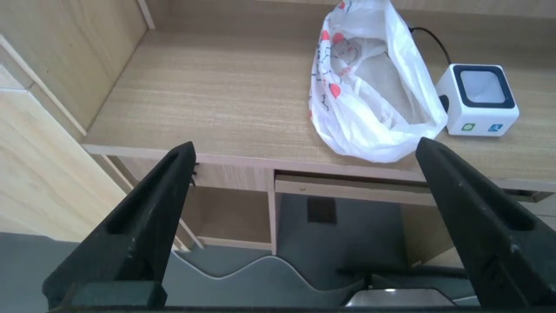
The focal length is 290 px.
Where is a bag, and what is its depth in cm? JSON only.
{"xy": [356, 116], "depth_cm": 40.6}
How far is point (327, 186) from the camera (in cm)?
55.3
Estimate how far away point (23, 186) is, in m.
0.647
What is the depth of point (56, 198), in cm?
69.5
